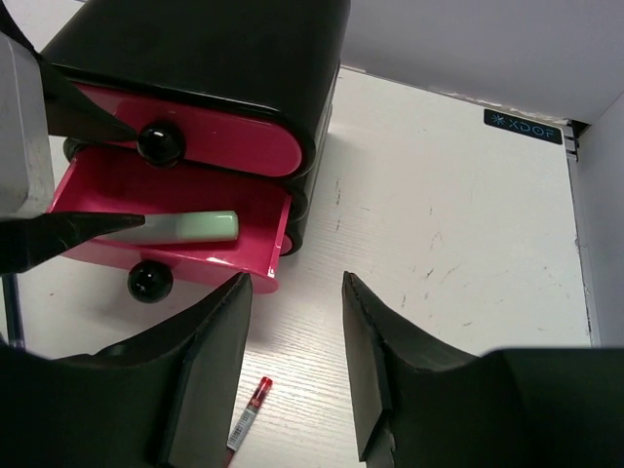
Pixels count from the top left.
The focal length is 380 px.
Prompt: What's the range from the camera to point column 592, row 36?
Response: 46.1 cm.

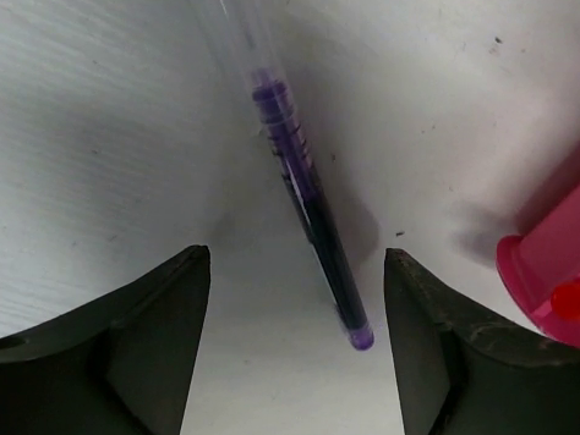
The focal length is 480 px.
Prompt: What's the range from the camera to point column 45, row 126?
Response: 12.7 cm.

